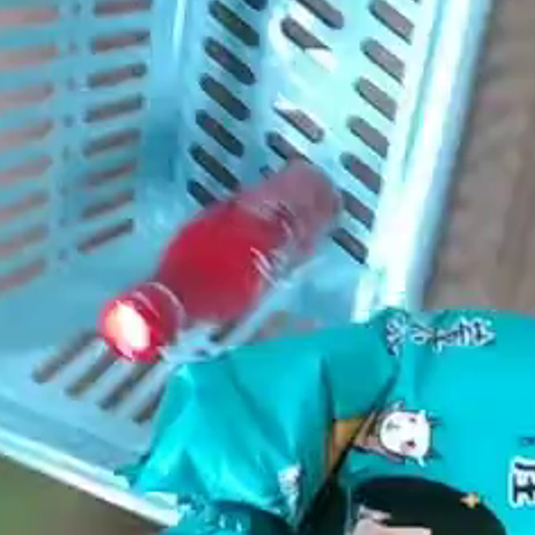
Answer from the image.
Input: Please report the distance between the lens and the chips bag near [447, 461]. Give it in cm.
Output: 15.0 cm
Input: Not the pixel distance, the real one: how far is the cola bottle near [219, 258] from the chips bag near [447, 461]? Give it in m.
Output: 0.259 m
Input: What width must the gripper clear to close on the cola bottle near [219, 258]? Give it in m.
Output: 0.051 m
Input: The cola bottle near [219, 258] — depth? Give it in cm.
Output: 39.7 cm
